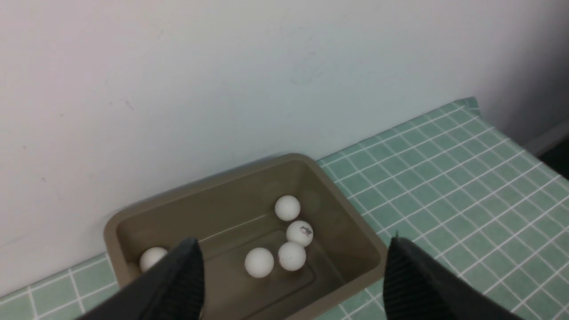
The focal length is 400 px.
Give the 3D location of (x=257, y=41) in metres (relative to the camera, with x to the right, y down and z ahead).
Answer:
(-0.034, -0.149, 0.480)

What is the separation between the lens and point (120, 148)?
0.46m

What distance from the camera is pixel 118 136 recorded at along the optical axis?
0.45 metres

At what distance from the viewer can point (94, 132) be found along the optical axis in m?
0.42

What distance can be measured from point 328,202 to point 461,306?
492mm

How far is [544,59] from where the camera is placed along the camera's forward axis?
117.1cm

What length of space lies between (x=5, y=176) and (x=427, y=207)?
1.974 feet

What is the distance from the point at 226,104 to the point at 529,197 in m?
0.59

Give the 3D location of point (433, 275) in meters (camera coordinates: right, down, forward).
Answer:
(0.033, 0.025, 0.091)

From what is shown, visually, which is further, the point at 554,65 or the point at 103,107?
the point at 554,65

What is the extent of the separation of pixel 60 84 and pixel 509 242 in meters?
0.68

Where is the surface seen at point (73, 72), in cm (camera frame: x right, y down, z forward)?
(-19.5, -8.5, 36.9)

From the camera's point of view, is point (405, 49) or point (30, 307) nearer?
point (30, 307)

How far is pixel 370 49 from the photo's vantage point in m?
0.61

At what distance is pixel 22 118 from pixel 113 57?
0.325 ft

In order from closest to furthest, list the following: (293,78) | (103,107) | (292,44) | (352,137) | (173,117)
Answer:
1. (103,107)
2. (173,117)
3. (292,44)
4. (293,78)
5. (352,137)

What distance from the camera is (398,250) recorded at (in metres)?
0.11

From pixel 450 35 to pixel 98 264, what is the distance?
2.289ft

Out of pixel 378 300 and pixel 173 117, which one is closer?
pixel 173 117

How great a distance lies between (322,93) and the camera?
0.62 m

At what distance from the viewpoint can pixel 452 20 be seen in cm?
71.7

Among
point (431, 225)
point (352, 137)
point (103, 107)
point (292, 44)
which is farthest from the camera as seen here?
point (352, 137)

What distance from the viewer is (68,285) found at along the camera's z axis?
1.694ft
